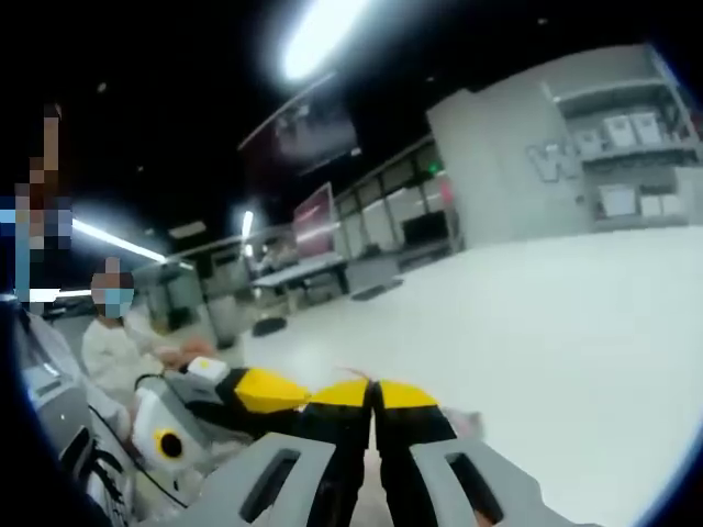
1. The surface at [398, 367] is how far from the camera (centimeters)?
~26.7 centimeters.
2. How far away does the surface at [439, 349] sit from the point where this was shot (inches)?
~11.1 inches.
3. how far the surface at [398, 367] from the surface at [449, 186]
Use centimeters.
~291.8 centimeters.
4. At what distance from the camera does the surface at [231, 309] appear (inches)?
~132.0 inches.
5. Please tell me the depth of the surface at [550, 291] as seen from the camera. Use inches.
~13.0 inches.
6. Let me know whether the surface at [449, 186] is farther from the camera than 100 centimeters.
Yes.
